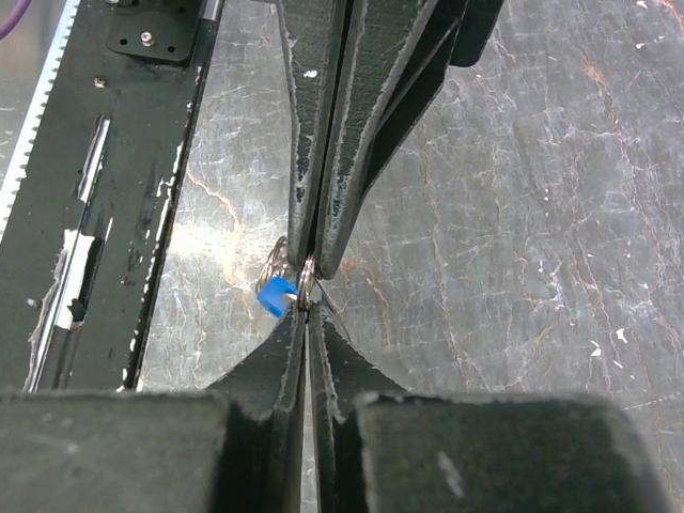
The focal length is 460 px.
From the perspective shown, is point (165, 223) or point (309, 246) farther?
point (165, 223)

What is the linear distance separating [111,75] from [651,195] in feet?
1.49

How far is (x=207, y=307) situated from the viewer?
0.33m

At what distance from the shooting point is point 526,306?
358 millimetres

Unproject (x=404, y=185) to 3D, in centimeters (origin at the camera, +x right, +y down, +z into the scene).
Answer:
(4.9, -5.7, 37.3)

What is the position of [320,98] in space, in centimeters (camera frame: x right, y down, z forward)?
(-0.5, -3.7, 10.7)

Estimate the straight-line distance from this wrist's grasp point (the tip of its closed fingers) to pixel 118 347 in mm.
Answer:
228

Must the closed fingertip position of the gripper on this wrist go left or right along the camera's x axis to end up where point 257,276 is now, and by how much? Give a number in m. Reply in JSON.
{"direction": "left", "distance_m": 0.052}

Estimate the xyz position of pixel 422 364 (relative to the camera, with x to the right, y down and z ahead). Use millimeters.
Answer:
(58, 79, 338)

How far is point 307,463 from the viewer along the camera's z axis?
84 millimetres

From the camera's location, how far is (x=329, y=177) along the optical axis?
0.377 ft

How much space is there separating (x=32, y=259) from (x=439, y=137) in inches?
12.96

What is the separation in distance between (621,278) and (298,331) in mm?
346

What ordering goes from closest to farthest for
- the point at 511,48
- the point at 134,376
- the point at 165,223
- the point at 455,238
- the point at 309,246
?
the point at 309,246 < the point at 134,376 < the point at 165,223 < the point at 455,238 < the point at 511,48

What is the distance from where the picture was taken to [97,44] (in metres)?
0.37

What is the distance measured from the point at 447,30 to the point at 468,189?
0.844 ft

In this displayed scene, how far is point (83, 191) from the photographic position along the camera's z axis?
339mm

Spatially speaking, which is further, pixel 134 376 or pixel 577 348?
pixel 577 348

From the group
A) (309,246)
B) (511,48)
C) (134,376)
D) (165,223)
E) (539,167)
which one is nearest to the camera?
(309,246)

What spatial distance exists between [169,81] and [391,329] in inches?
10.57

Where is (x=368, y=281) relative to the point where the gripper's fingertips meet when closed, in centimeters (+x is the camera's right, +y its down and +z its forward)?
(3.1, 0.2, 20.1)

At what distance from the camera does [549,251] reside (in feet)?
1.22

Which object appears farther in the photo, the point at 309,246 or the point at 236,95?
the point at 236,95

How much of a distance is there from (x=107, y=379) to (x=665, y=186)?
0.46 metres

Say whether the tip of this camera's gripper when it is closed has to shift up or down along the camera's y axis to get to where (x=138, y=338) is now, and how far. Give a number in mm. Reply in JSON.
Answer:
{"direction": "down", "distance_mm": 41}

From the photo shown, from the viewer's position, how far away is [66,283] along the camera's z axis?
0.32 metres

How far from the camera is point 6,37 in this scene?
36.6 centimetres
